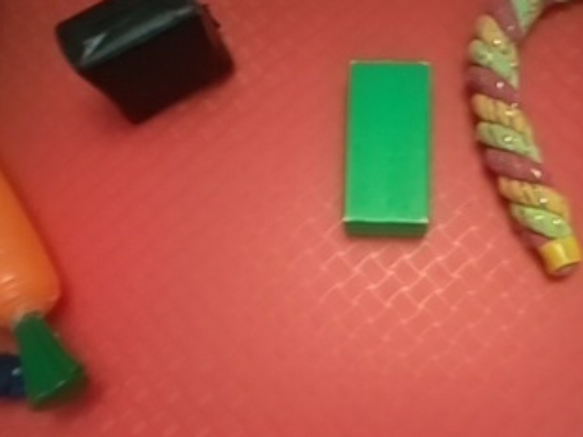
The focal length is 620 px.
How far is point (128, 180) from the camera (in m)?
0.23
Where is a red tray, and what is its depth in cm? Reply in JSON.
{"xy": [357, 436], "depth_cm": 20.8}
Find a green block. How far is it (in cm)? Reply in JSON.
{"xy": [388, 122], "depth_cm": 21.0}
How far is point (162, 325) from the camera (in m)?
0.22
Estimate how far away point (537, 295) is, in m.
0.21
